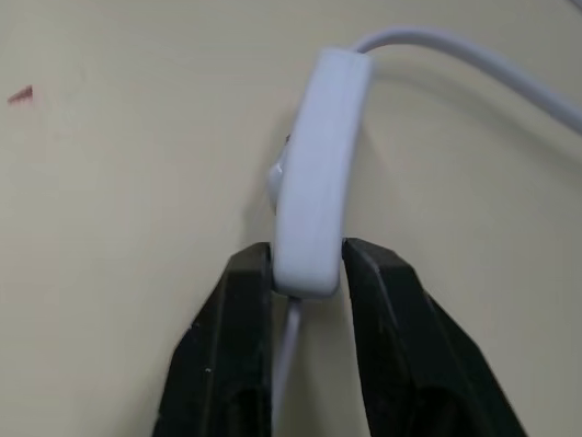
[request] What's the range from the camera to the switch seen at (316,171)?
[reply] It's 91 millimeters away.
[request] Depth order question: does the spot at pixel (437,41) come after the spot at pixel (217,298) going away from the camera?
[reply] yes
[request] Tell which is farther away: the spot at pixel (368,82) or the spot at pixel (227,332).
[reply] The spot at pixel (368,82) is further.
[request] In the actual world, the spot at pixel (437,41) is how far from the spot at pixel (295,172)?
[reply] Somewhere around 71 millimeters.
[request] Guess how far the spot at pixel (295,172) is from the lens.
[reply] About 94 millimeters.
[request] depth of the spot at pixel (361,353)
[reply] I'd estimate 84 millimeters.
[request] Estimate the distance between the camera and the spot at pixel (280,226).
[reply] I'd estimate 93 millimeters.
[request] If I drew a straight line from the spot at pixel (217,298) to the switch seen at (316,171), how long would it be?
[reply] Roughly 34 millimeters in a straight line.
